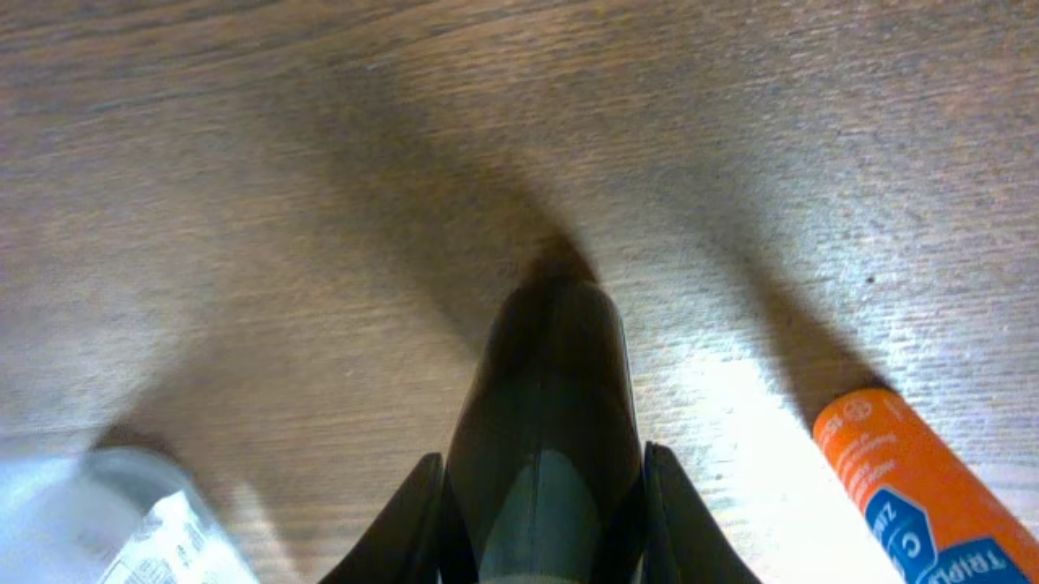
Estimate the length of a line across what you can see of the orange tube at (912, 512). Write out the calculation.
True size ≈ 2.9 cm
Edge pixels: (880, 544), (964, 464)
Size in pixels = sqrt((964 - 880)^2 + (544 - 464)^2) = 116 px
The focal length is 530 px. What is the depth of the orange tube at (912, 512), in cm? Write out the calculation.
Distance from the camera = focal length * true size / size in pixels = 530 * 2.9 / 116 = 13.2 cm
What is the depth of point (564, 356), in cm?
9.9
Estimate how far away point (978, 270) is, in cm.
13.6
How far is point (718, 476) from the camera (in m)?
0.173
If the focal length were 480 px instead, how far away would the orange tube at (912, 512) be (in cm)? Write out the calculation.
Distance from the camera = focal length * true size / size in pixels = 480 * 2.9 / 116 = 12.0 cm
